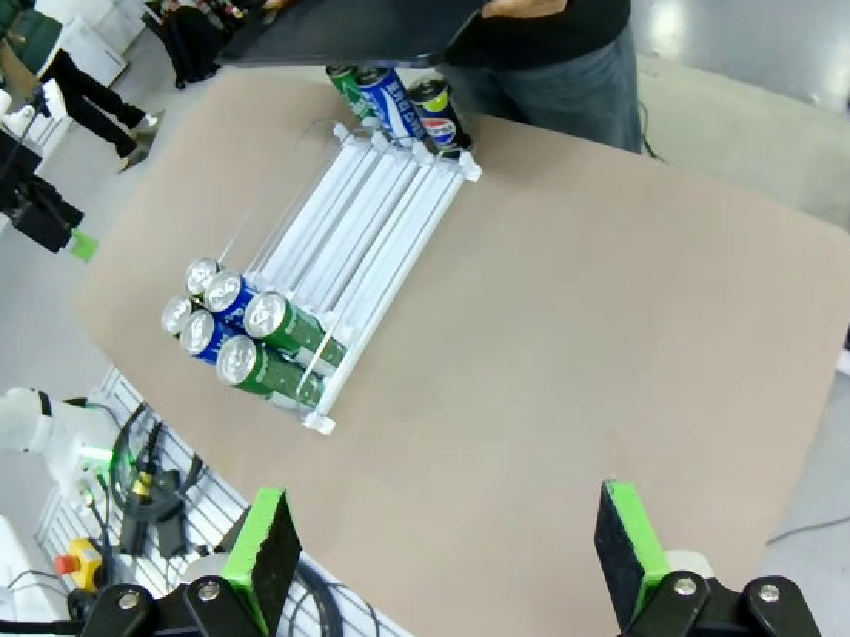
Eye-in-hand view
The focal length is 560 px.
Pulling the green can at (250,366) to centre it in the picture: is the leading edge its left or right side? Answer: Right
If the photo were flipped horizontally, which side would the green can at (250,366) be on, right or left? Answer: Right
